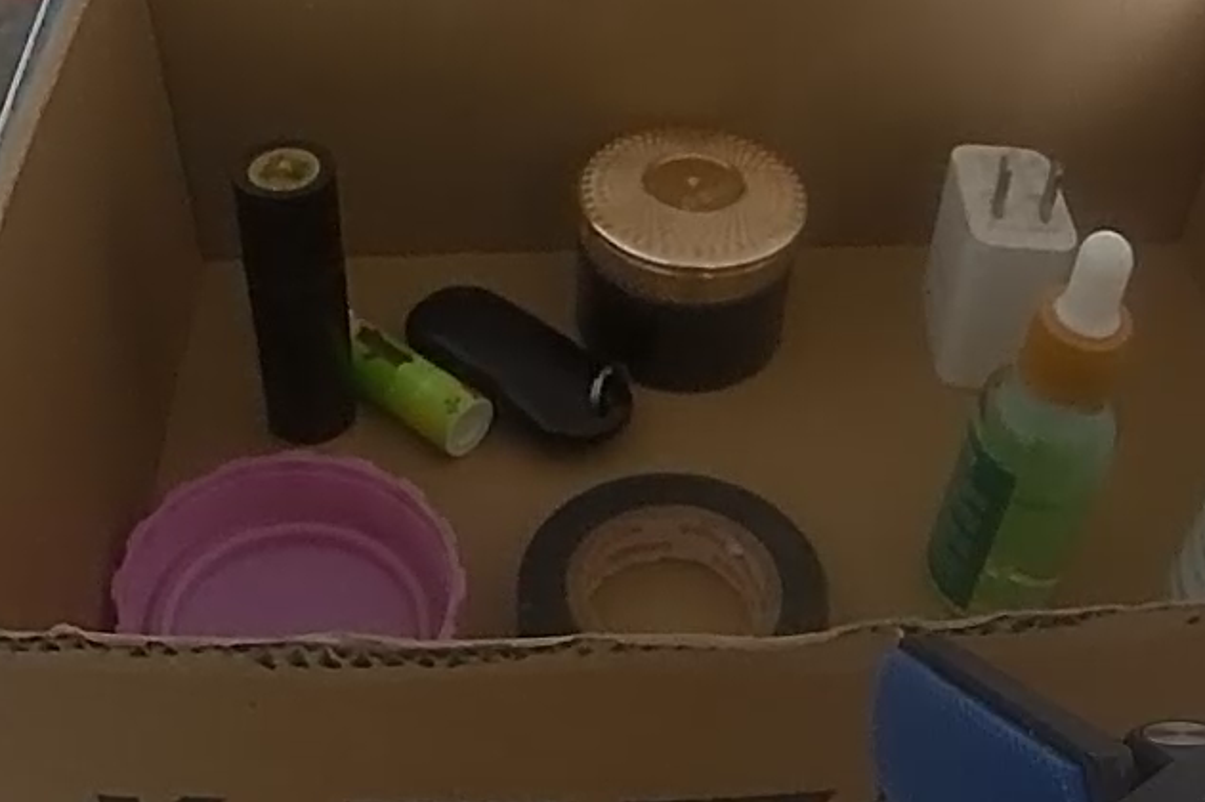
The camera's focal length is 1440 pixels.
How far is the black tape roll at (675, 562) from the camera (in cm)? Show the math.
Actual size ≈ 6.3 cm
Opposite edges: (520, 553), (818, 553)
Size in the image = 818 - 520 = 298 px
Depth = focal length × actual size / size in the image = 1440 × 6.3 / 298 = 30.4 cm
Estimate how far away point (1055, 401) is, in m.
0.25
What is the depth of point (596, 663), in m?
0.17
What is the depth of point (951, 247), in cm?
33.4
